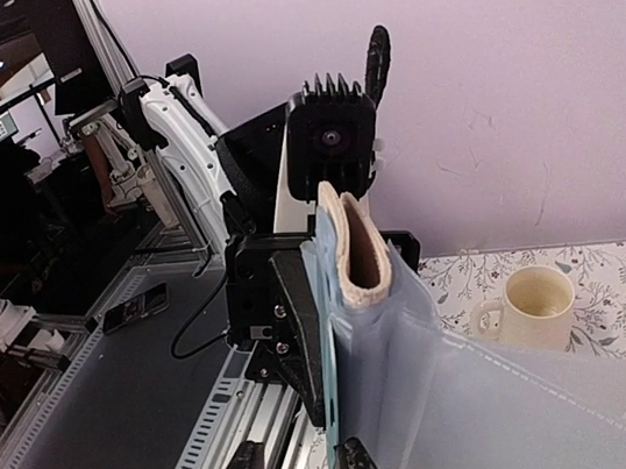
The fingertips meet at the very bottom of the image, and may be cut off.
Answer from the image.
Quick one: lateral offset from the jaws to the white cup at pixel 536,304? 11.9 in to the right
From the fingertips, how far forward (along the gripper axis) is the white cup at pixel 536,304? 11.6 in
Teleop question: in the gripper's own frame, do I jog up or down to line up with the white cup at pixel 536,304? down
